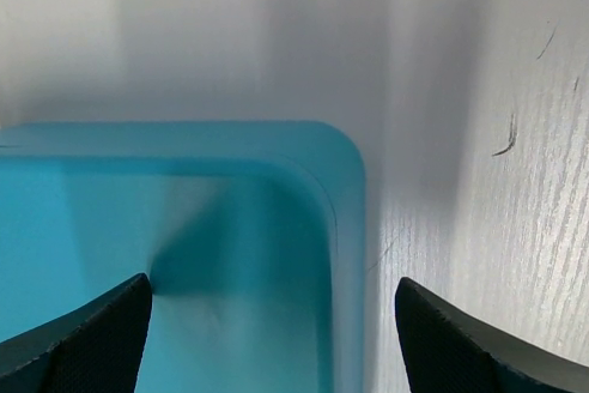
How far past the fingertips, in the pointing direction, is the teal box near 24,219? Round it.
2 cm
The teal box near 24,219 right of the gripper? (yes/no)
no
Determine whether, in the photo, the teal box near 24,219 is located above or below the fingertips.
above
